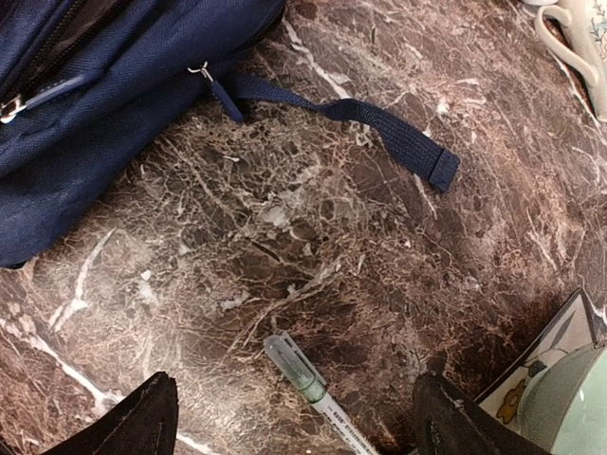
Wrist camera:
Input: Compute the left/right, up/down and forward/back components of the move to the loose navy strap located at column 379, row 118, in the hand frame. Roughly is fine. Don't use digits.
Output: five centimetres right / seven centimetres up / thirteen centimetres forward
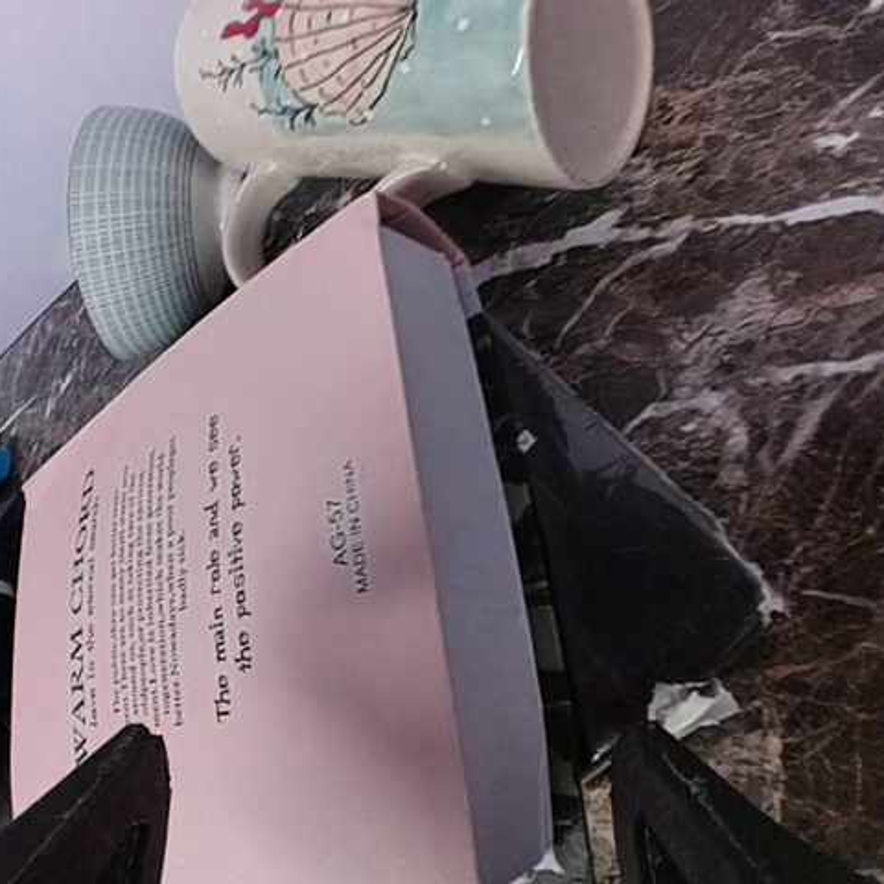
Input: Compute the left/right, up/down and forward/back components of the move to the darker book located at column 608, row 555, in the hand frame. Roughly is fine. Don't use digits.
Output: five centimetres right / one centimetre up / four centimetres forward
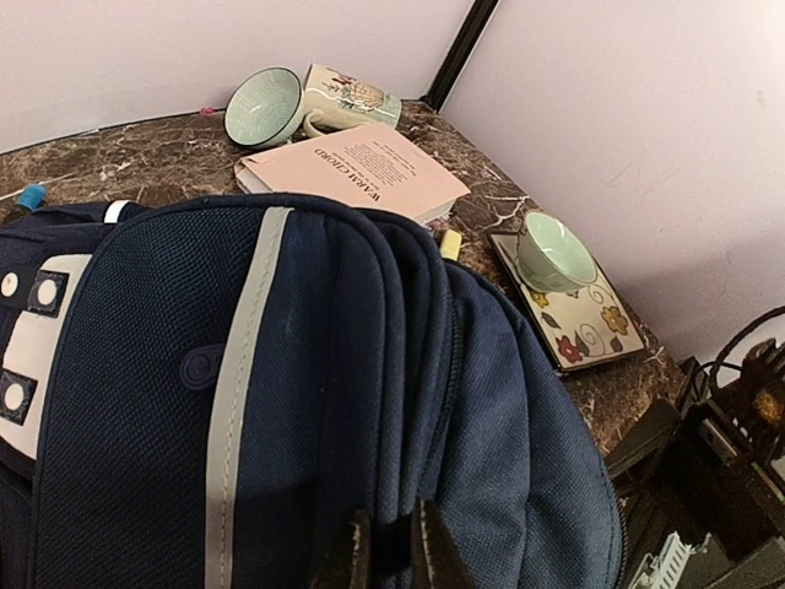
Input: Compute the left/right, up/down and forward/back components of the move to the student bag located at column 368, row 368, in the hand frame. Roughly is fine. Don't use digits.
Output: one centimetre left / three centimetres up / two centimetres forward
